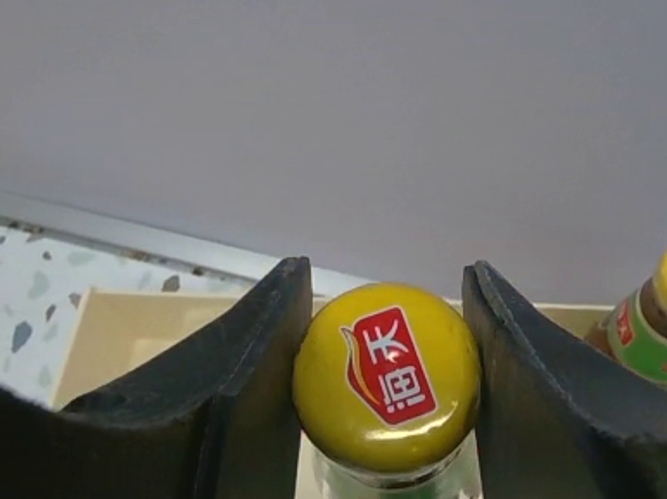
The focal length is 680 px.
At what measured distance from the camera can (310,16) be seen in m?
0.289

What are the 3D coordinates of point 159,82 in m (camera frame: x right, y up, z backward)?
(-0.092, 0.090, -0.367)

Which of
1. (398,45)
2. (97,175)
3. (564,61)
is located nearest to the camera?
(564,61)

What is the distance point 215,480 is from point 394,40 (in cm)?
24.4

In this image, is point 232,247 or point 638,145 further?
point 232,247

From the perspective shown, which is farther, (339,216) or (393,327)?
(339,216)

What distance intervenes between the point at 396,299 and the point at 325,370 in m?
0.017

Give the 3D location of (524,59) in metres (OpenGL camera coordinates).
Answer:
(0.079, 0.078, -0.270)

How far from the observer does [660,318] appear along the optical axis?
0.261m

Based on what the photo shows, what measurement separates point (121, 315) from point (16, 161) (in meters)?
0.167

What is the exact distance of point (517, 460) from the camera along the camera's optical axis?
86mm

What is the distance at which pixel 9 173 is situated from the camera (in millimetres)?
533

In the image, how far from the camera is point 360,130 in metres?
0.347

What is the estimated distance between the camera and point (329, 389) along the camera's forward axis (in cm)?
11.6

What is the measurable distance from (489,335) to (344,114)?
0.803 ft

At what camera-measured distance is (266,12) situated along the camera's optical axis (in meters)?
0.295

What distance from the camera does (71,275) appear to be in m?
0.506

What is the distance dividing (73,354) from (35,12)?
0.604 feet

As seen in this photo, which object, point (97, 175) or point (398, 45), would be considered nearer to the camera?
point (398, 45)

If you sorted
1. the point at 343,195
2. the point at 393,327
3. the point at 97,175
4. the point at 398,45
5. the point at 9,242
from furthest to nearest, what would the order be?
the point at 9,242 → the point at 97,175 → the point at 343,195 → the point at 398,45 → the point at 393,327

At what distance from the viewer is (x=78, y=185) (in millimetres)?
511

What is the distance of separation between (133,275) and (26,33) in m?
0.189

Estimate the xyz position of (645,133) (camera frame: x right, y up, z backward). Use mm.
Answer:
(136, 50, -283)
